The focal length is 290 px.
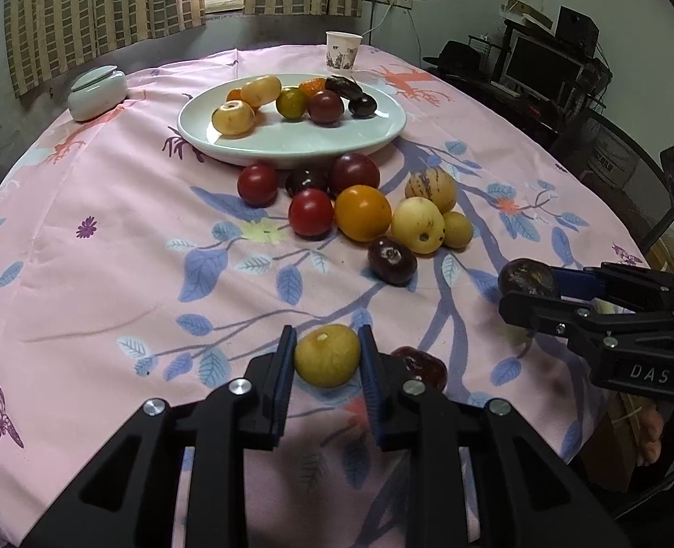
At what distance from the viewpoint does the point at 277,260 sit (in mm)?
177

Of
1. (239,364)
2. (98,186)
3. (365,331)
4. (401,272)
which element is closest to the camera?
(365,331)

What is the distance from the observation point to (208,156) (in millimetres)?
221

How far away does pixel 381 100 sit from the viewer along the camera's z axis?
316 millimetres

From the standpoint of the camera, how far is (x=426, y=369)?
12.4 centimetres

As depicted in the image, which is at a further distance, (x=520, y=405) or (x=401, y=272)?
(x=401, y=272)

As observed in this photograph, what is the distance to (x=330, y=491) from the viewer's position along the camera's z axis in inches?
3.69

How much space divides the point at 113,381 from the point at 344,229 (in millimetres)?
171

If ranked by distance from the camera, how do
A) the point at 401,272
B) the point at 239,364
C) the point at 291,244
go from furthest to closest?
1. the point at 291,244
2. the point at 401,272
3. the point at 239,364

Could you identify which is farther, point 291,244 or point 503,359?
point 291,244

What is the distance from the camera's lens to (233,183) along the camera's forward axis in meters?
0.223

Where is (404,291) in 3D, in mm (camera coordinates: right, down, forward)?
(42, 11, 175)

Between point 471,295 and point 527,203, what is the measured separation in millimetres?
152

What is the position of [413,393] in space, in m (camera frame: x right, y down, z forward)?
(0.023, 0.035, 0.078)

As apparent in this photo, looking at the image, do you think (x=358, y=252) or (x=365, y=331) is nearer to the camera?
(x=365, y=331)

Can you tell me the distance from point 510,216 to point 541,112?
3.258ft

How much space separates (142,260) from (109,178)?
0.148 m

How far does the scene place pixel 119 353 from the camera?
12.7 cm

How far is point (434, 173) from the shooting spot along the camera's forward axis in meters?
0.196

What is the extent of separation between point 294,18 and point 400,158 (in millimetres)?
1099

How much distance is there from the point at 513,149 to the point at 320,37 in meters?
1.079

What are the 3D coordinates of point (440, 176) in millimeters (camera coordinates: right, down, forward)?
(78, -72, 196)

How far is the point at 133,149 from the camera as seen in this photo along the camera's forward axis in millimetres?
257
